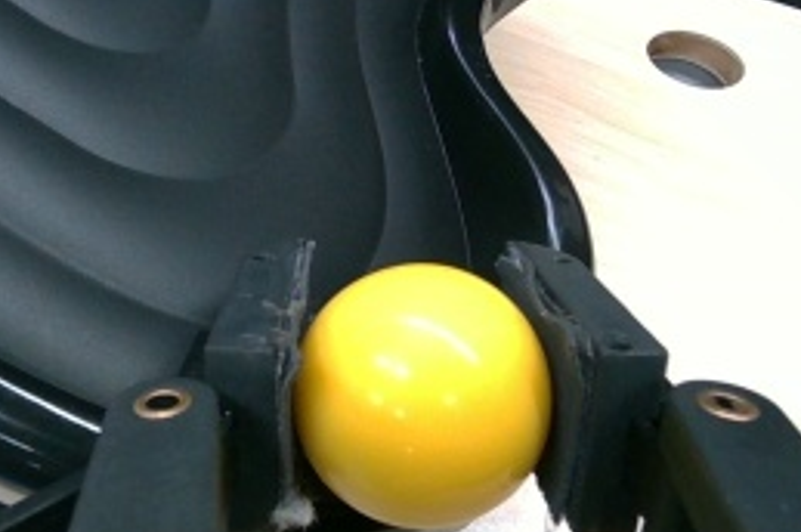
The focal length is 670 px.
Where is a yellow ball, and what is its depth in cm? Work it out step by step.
Pixel: (422, 394)
Endpoints: (422, 264), (422, 527)
Apparent size = 527 - 264 = 263 px
Real size ≈ 3.3 cm
Distance = focal length * real size / apparent size = 670 * 3.3 / 263 = 8.4 cm
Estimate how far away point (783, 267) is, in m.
0.269
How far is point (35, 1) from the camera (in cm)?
13.4
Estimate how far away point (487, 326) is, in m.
0.083
